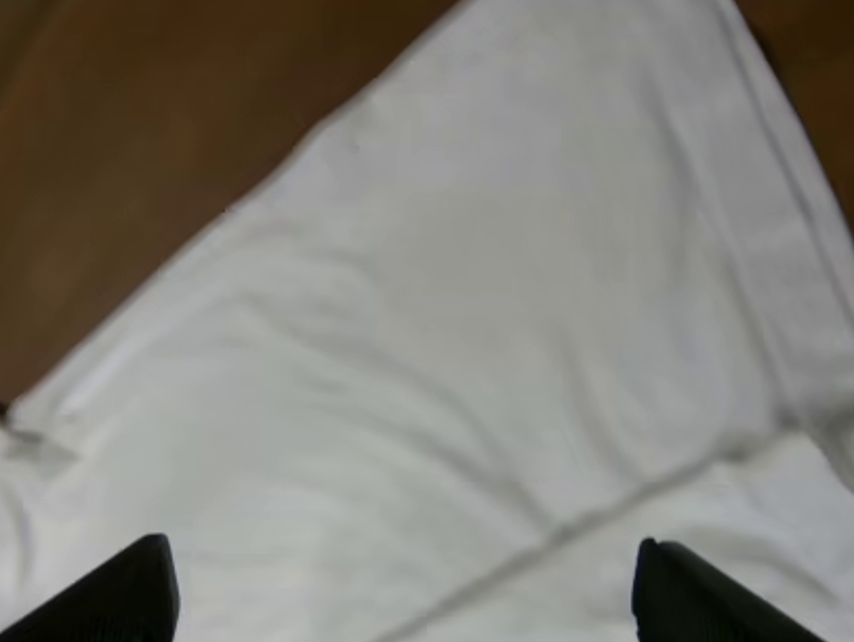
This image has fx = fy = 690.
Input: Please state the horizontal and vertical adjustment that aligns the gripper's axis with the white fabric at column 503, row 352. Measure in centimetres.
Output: right: 3.3 cm / down: 5.9 cm
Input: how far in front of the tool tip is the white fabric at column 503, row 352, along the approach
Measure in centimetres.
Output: 18.1 cm
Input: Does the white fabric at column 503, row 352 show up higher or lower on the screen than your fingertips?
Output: higher
